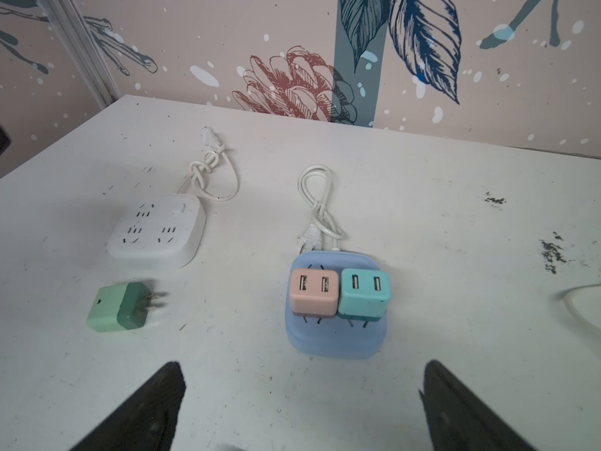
which direction does the teal charger located at (365, 295) need to be dragged to reach the plain white socket block located at (156, 232), right or left?
A: left
B: right

A

So to get the pink charger located at (315, 293) to the plain white socket block located at (156, 232), are we moving it closer to the camera or farther from the camera?
A: farther
B: closer

A

Which way does the pale blue block located at (334, 337) have to go in the picture to reach the plain white socket block located at (156, 232)? Up or down?
A: down
B: up

B

